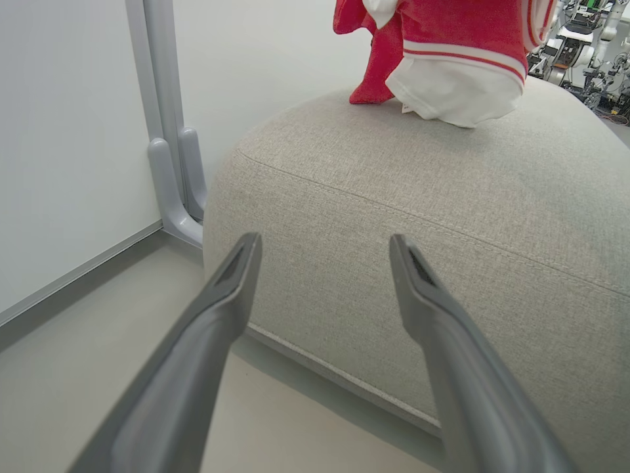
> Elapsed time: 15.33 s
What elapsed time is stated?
15.33 s
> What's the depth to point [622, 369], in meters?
0.234 m
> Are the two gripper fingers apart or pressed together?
The two gripper fingers are apart.
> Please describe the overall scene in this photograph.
Two grey gripper fingers point towards a large, rounded piece of furniture covered in light grey-beige fabric. A red and white fabric item rests on top of it, with white panels and a grey frame behind and to the left. Mechanical equipment is visible in the background at the upper right.
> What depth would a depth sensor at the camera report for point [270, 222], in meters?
0.327 m
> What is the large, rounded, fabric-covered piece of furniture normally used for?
Sitting on
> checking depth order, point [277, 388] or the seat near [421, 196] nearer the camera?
the seat near [421, 196]
